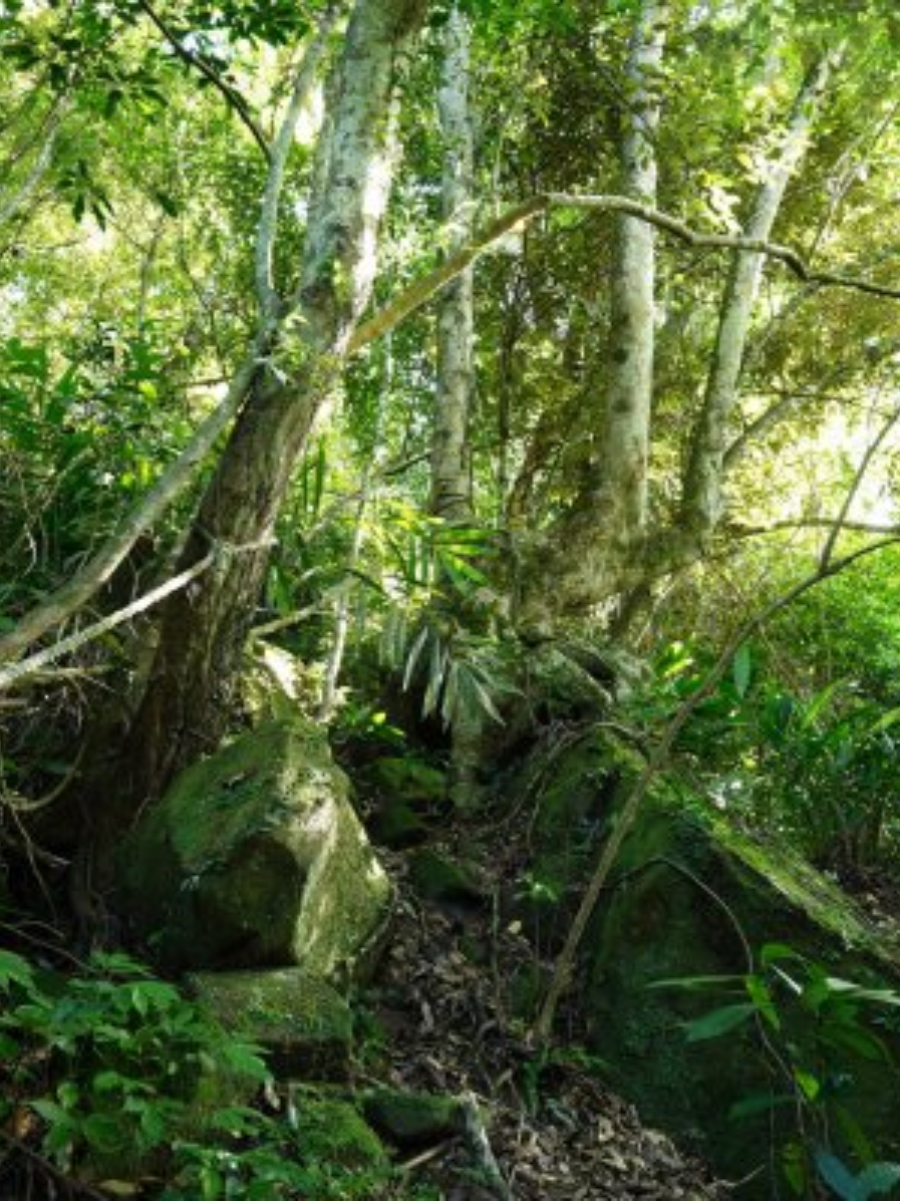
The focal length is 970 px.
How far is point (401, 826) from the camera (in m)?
4.816
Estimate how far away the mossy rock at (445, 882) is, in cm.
439.1
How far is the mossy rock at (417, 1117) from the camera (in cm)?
293.2
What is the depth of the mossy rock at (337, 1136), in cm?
265.2
